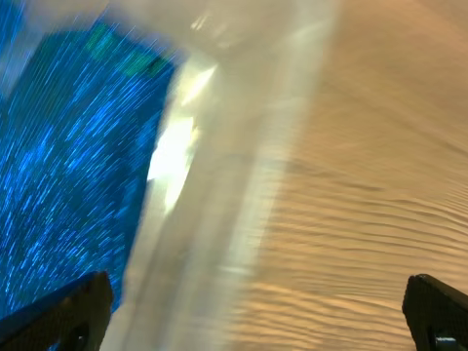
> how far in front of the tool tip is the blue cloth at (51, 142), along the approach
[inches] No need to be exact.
6 inches.
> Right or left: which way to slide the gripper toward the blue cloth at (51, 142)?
Left.
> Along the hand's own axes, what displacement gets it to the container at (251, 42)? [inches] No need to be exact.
0 inches to the left, 2 inches up and 10 inches forward.
